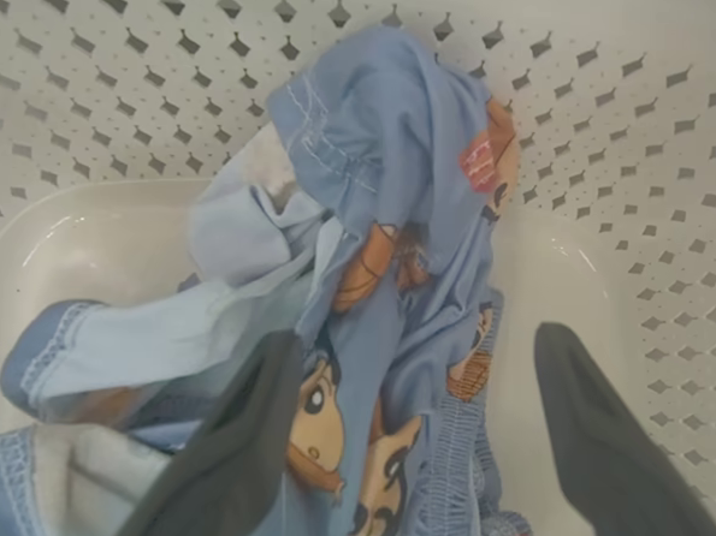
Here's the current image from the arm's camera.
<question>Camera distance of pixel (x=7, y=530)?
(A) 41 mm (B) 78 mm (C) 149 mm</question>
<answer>C</answer>
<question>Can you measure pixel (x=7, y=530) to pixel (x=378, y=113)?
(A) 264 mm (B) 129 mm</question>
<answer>B</answer>
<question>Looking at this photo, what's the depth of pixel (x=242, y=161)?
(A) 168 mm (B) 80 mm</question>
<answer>A</answer>
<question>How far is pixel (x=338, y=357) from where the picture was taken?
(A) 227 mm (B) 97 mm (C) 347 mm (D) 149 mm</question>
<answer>D</answer>
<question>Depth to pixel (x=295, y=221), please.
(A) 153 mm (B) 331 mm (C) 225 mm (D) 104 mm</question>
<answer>A</answer>
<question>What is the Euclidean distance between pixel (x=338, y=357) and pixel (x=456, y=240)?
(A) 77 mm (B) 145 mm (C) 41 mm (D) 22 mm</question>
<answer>C</answer>
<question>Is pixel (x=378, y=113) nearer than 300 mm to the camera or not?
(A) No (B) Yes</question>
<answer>B</answer>
